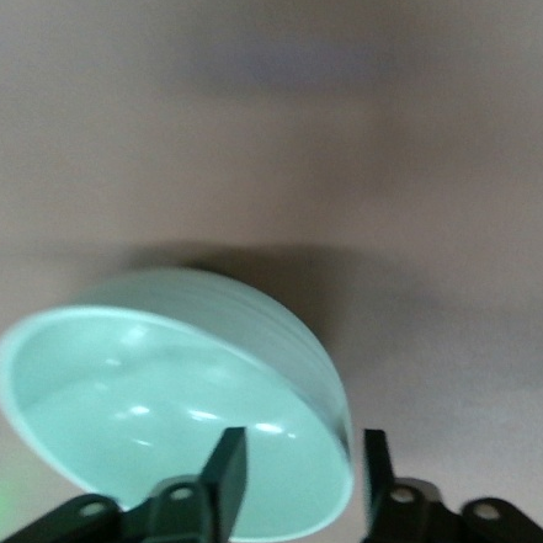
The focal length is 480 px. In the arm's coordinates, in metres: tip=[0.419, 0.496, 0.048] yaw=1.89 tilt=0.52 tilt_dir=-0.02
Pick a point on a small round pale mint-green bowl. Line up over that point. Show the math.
Small round pale mint-green bowl: at (122, 382)
Spot straight below the gripper: (335, 348)
Gap right in the picture: about -0.093 m
Gap up in the picture: about -0.014 m
Picture right, in the arm's axes = (cos(yaw), sin(yaw)) = (cos(1.89), sin(1.89)) = (-0.314, 0.949)
Picture up, in the arm's axes = (-sin(yaw), cos(yaw)) = (-0.949, -0.314)
Move = gap right * picture right + gap up * picture up = -0.093 * (-0.314, 0.949) + (-0.014) * (-0.949, -0.314) = (0.042, -0.084) m
New position = tip + move = (0.419, 0.496) + (0.042, -0.084) = (0.461, 0.412) m
Distance to move = sqrt(0.042^2 + (-0.084)^2) = 0.094 m
Already lined up (within 0.02 m)? 0.094 >= 0.02, so no
